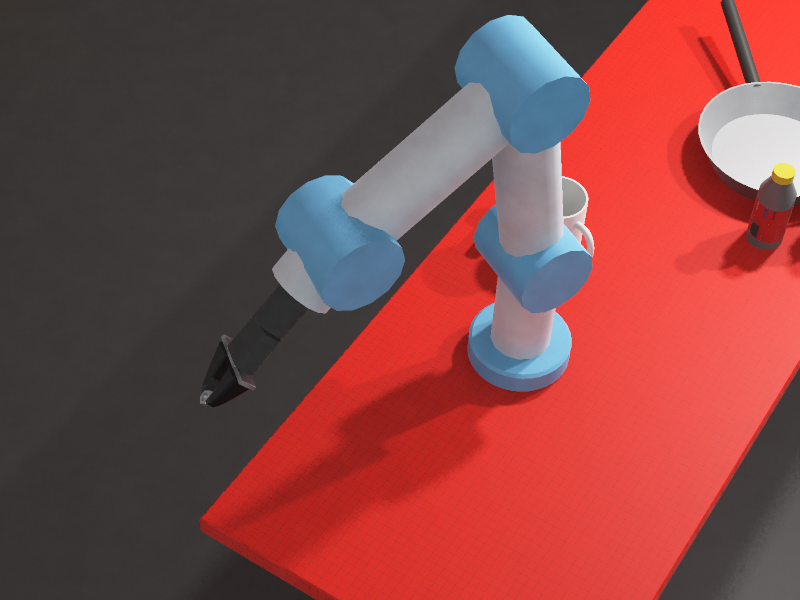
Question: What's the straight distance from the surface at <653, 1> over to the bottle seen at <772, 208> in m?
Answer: About 0.6 metres.

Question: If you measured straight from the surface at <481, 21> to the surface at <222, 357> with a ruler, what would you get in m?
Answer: It's about 2.0 metres.

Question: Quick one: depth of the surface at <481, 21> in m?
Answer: The surface at <481, 21> sits about 3.6 metres away.

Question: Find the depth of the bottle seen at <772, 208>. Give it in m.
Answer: The bottle seen at <772, 208> sits about 2.2 metres away.

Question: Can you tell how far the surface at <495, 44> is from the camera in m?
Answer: Its depth is about 1.7 metres.

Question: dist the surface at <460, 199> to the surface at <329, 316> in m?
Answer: Looks like 0.4 metres.

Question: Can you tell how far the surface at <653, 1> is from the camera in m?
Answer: 2.6 metres from the camera.

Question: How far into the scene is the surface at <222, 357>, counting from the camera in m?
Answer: Depth: 1.8 metres.

